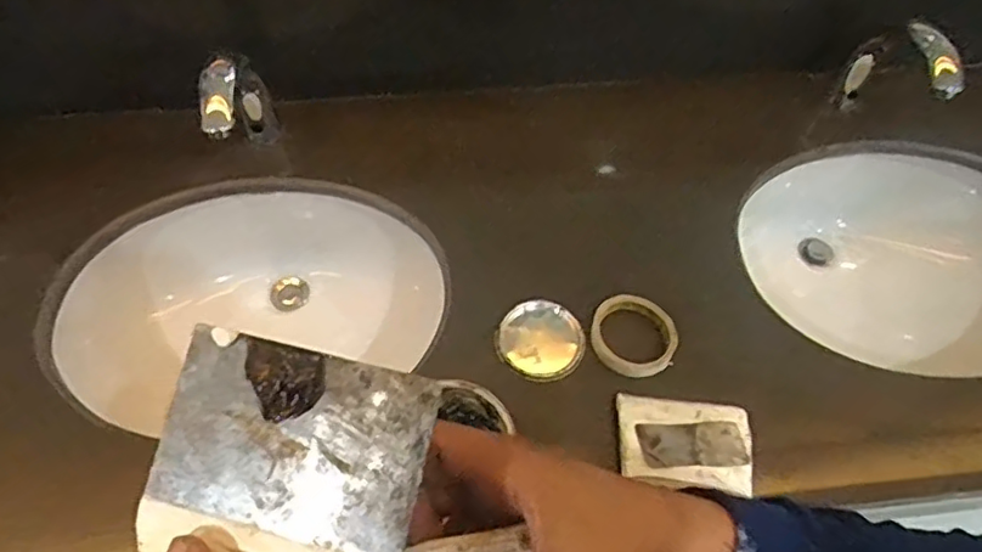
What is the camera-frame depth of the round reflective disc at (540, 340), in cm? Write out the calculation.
Opposite edges: (494, 340), (585, 340)
Physical size across the view ≈ 9.9 cm
Size in the image = 585 − 494 = 91 px
Focal length ≈ 680 px
Distance = focal length × physical size / size in the image = 680 × 9.9 / 91 = 74.0 cm
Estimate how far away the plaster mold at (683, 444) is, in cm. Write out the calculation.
Opposite edges: (618, 437), (752, 452)
Physical size across the view ≈ 13.2 cm
Size in the image = √((752 − 618)² + (452 − 437)²) = 135 px
Distance = focal length × physical size / size in the image = 680 × 13.2 / 135 = 66.5 cm
